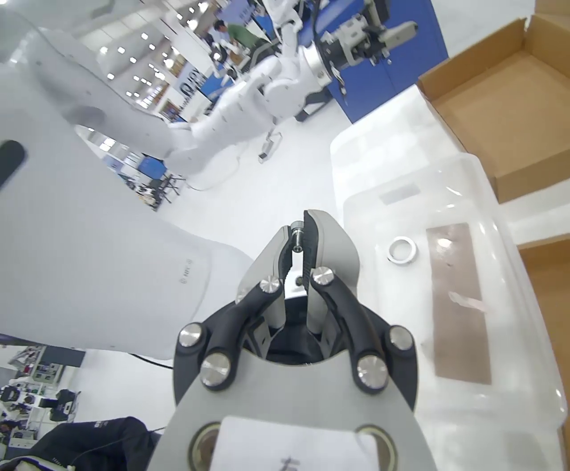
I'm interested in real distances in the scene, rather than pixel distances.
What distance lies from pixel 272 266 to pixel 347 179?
1.596 feet

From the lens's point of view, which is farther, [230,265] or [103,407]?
[103,407]

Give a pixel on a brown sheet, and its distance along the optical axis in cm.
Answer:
(457, 307), 28.9 cm

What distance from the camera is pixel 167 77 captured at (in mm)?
4410

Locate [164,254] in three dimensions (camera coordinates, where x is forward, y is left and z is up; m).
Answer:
(0.308, 0.189, -0.042)

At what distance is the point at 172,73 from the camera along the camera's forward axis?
439.6 centimetres

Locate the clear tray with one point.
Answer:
(482,180)

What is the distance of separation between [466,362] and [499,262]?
0.454 ft

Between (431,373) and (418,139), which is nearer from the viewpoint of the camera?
(431,373)

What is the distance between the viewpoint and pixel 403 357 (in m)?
0.064

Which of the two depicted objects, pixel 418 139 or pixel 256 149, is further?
pixel 256 149

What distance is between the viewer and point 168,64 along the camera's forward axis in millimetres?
4454

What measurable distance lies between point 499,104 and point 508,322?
38.4 cm

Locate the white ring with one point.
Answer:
[401,250]

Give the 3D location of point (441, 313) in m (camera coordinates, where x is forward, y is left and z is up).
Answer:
(0.298, -0.208, -0.122)

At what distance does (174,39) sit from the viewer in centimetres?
428.2

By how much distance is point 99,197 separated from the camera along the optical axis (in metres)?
0.242

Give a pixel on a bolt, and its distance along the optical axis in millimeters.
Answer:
(295, 235), 125 millimeters

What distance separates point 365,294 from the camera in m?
0.378

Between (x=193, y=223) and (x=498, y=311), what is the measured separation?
10.470ft

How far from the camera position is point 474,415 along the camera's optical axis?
228 millimetres
